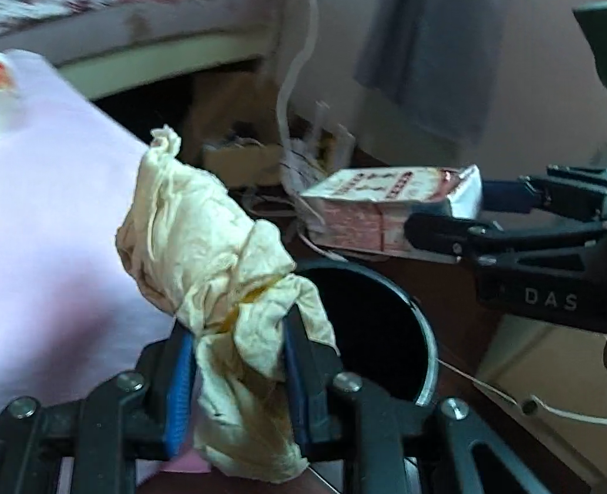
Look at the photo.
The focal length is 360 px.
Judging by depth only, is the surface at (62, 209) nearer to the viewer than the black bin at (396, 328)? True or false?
True
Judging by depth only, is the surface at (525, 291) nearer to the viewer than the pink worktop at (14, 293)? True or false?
True
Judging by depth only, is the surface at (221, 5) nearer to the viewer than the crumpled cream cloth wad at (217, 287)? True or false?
False
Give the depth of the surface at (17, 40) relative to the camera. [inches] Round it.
16 in
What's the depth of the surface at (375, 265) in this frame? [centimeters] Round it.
82 cm
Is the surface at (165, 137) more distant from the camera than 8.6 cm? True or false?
True
